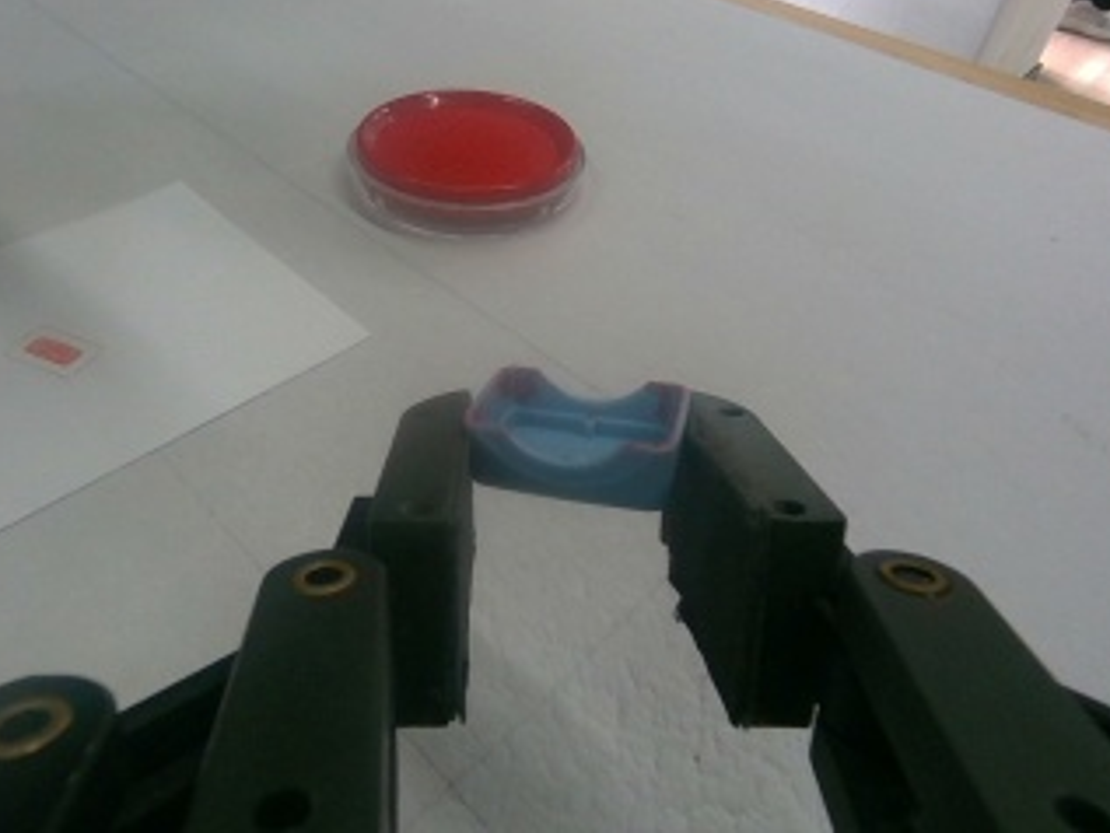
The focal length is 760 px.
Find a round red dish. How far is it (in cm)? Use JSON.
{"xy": [463, 159], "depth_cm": 25.1}
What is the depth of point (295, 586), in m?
0.065
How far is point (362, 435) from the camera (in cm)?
18.0
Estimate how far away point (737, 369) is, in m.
0.204
